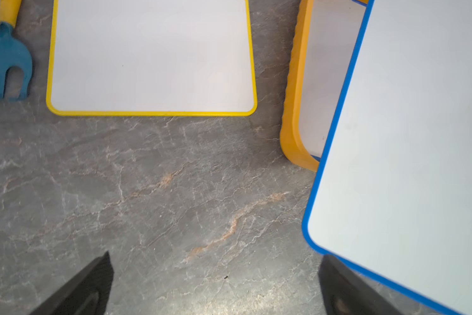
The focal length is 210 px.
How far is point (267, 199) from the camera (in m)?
0.320
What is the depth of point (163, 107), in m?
0.314
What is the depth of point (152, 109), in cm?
31.0
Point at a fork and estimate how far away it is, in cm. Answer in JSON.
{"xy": [1, 56], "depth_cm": 28.1}
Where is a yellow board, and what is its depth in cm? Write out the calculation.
Pixel: (153, 47)
Edges: (50, 42), (253, 56)
Span in pixels = √((253 - 50)² + (56 - 42)²) = 203 px
Real span ≈ 30.1 cm
Distance from the camera = focal length · real span / span in pixels = 210 · 30.1 / 203 = 31.1 cm
